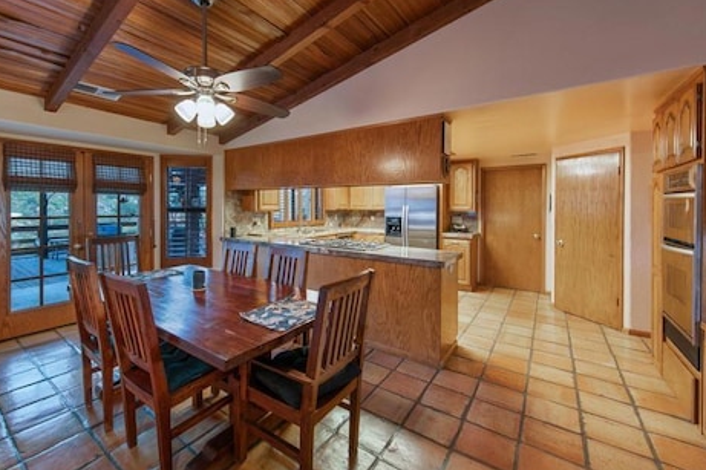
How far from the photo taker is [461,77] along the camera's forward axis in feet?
9.05

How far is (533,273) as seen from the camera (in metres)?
5.49

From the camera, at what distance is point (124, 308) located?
5.00ft

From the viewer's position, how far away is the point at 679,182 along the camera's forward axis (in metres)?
2.47

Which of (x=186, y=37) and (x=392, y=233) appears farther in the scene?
(x=392, y=233)

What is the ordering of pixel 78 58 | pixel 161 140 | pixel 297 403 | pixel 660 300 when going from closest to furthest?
pixel 297 403 < pixel 78 58 < pixel 660 300 < pixel 161 140

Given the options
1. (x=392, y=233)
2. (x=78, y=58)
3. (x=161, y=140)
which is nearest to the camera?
(x=78, y=58)

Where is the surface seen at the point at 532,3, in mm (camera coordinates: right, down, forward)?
(1280, -1712, 2510)

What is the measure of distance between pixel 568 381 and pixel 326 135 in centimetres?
302

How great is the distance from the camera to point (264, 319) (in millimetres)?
1757

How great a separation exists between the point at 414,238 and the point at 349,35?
2802 mm

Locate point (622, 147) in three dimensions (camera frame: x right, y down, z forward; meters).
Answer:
(2.71, -0.93, 3.77)

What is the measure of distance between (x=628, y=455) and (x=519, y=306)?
266 centimetres

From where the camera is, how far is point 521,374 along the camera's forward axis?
2.92 m

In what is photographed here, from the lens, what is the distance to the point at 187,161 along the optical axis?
4.22 m

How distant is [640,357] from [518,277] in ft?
7.62

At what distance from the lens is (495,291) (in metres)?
5.45

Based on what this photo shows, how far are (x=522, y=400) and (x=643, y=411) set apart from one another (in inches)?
27.9

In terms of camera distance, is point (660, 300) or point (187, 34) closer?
point (187, 34)

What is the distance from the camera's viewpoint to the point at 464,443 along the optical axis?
2.09 m

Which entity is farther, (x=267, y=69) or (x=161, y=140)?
(x=161, y=140)

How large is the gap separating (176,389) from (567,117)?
360 cm

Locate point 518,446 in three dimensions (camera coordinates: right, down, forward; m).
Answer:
(0.89, 1.16, 2.10)
